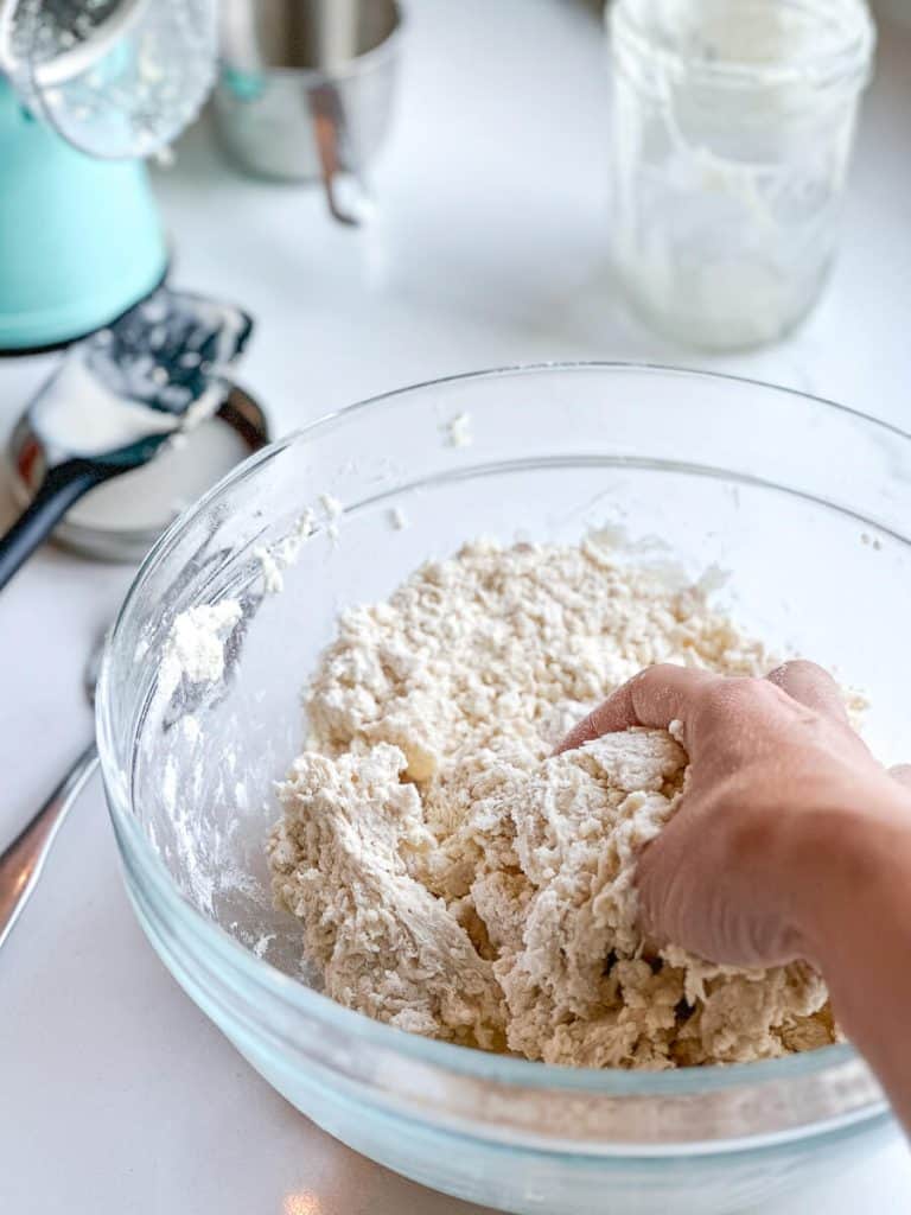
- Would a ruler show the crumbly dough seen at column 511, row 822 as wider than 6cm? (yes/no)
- Yes.
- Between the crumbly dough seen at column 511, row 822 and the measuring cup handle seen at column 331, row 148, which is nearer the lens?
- The crumbly dough.
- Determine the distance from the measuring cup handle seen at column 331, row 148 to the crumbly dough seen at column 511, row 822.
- 38.5cm.
